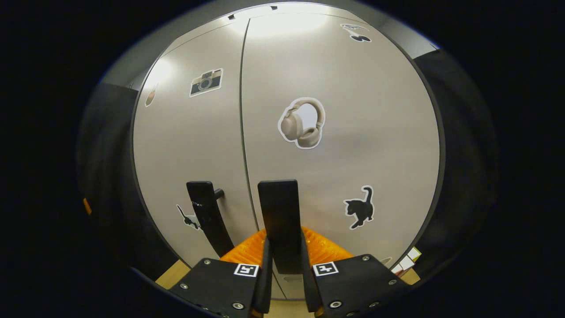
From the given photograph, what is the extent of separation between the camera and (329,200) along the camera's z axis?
13.2 centimetres

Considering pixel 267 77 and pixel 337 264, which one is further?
pixel 267 77

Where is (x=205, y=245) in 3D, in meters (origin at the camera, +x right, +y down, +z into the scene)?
(-0.125, 0.150, 0.161)

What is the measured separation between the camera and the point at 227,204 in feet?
0.473

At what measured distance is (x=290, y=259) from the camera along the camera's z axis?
0.355 feet

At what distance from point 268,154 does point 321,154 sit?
0.049m

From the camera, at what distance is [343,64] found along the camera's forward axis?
0.110 meters

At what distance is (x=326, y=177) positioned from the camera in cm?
13.0

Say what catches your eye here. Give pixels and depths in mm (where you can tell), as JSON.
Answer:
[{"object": "cabinet", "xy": [145, 145]}, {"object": "black cat", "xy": [359, 207], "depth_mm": 130}]

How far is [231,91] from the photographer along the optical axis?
126 millimetres

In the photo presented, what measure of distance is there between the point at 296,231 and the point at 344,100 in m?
0.144

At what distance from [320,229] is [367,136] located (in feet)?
0.402

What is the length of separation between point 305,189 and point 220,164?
0.301ft

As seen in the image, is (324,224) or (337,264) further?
(324,224)

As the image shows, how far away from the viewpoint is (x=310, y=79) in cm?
11.8

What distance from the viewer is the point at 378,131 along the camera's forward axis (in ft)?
0.384

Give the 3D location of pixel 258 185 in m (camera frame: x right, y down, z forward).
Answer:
(-0.018, 0.019, 0.101)
